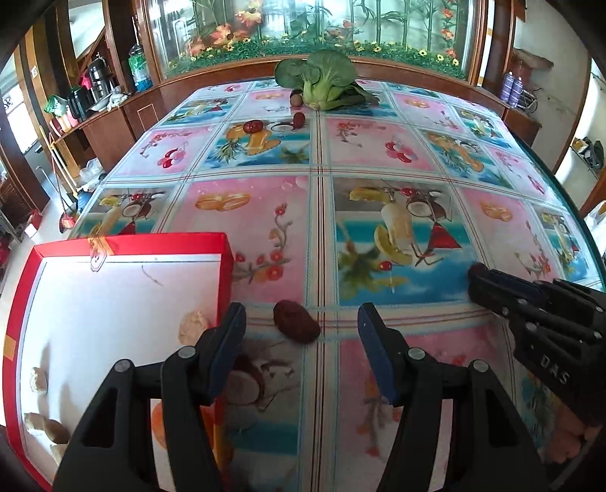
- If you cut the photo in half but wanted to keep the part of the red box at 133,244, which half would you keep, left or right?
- left
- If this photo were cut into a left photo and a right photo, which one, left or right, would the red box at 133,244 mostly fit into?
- left
